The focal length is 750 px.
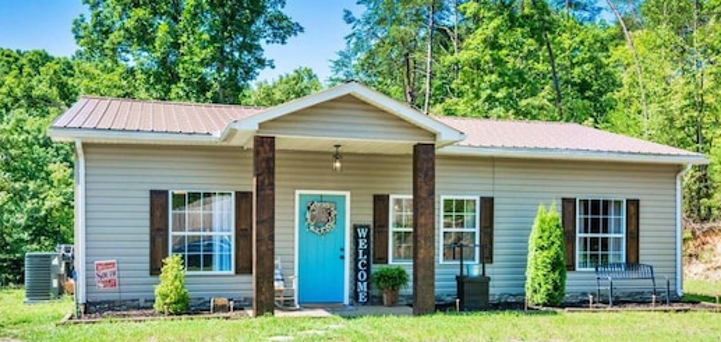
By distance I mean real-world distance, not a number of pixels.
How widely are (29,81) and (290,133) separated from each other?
74.1 ft

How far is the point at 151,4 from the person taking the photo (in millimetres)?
22908

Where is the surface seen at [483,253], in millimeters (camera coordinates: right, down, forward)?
(1920, 1286, 11641)

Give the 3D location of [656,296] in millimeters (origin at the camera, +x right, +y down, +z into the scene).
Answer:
(5135, 2181, 12854)

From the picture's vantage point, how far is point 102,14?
22943mm

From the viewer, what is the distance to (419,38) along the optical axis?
26435 mm

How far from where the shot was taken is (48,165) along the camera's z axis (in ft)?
73.6

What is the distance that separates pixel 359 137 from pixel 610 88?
19002mm

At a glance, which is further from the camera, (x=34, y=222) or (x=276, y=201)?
(x=34, y=222)

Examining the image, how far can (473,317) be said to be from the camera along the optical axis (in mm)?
10086

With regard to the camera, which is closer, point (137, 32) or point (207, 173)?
point (207, 173)

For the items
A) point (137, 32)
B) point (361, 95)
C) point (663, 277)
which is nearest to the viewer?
point (361, 95)

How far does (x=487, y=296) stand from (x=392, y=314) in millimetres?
1823

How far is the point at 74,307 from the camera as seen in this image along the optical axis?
10.4 meters

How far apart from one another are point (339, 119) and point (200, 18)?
13.5 m

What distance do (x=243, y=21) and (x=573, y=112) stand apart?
11.2 metres

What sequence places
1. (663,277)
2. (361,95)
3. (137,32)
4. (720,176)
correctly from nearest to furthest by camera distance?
(361,95) → (663,277) → (720,176) → (137,32)

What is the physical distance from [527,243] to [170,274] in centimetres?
587

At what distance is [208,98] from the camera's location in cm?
2218

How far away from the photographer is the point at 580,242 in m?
12.7

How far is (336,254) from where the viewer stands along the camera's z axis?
38.1 ft

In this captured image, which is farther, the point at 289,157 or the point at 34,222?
the point at 34,222

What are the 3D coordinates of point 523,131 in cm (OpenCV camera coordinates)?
(302, -72, 1371)
